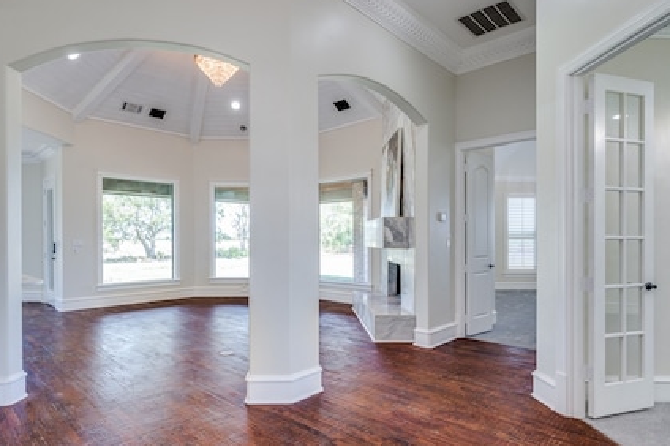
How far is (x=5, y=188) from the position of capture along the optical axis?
8.79ft

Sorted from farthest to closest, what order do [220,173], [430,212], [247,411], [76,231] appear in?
1. [220,173]
2. [76,231]
3. [430,212]
4. [247,411]

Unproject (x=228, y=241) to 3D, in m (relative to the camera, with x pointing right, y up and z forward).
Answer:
(-2.26, -0.40, 8.00)

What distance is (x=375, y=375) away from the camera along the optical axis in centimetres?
355

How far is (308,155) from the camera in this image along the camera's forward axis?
10.1ft

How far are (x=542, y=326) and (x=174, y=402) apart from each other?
2874mm

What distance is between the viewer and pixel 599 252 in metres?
2.87

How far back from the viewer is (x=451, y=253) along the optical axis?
4919mm

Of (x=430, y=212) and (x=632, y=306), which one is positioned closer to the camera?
(x=632, y=306)

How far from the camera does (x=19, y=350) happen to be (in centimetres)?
278

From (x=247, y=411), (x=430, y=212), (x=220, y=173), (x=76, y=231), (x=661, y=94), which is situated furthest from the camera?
(x=220, y=173)

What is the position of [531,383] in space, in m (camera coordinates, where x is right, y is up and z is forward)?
(1.66, -1.38, 3.44)

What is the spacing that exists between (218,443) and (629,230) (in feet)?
10.6

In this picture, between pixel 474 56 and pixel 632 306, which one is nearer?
pixel 632 306

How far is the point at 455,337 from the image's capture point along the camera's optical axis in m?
4.92

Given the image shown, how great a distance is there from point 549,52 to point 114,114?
658cm

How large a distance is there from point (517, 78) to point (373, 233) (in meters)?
2.47

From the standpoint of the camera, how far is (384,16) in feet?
12.7

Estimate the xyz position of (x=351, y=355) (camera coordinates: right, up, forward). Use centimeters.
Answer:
(16, -142, 417)

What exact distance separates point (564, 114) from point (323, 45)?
1.87 metres

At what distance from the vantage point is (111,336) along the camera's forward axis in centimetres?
471

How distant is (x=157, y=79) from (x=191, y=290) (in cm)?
397
